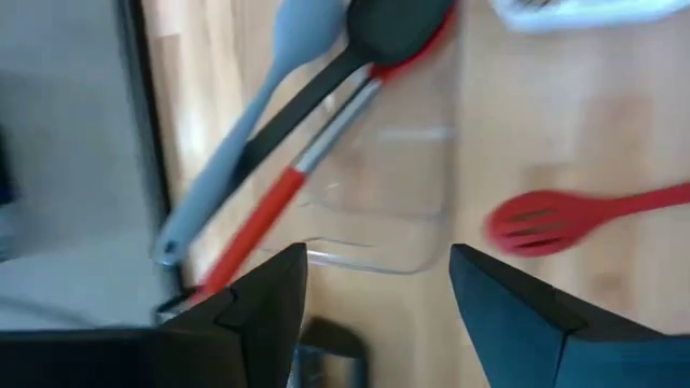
(1) When packing items in order from the camera's right side to its left side, would the gripper be packed before the grey spoon near [288, 43]?
Solution: yes
(2) If pixel rows were numbered from the bottom of the photo upward, which of the grey spoon near [288, 43] or the red-handled utensil near [264, 220] would sit on a lower-numbered row?
Solution: the red-handled utensil
(3) With a dark bar growing down from the image's top, would the red-handled utensil near [264, 220] stay uncovered longer than the grey spoon near [288, 43]?
Solution: yes
(4) From the camera's view, does the red-handled utensil near [264, 220] add to the count of things on the gripper's right side?
Solution: no
(5) If I nudge the red-handled utensil near [264, 220] horizontally to decrease its separation from the gripper, does it move right or left?
Solution: right
